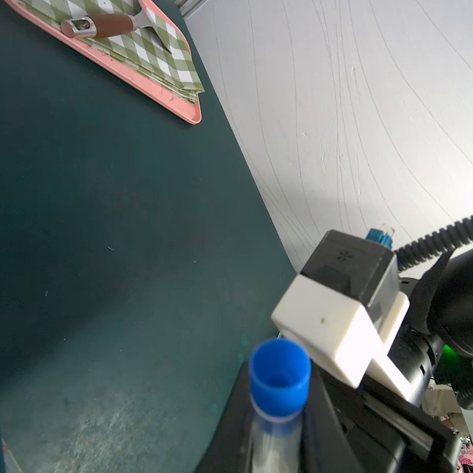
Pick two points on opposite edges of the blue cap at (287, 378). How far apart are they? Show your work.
Real size ≈ 1.5 cm
Edges: (250, 378), (309, 378)
Size in the image = 309 - 250 = 59 px
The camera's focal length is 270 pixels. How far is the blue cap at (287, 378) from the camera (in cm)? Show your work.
Depth = focal length · real size / size in the image = 270 · 1.5 / 59 = 6.9 cm
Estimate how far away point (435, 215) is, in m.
0.604
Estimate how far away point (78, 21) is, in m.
0.326
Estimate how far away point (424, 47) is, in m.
0.520
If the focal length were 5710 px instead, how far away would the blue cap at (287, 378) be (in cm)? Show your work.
Depth = focal length · real size / size in the image = 5710 · 1.5 / 59 = 145.2 cm
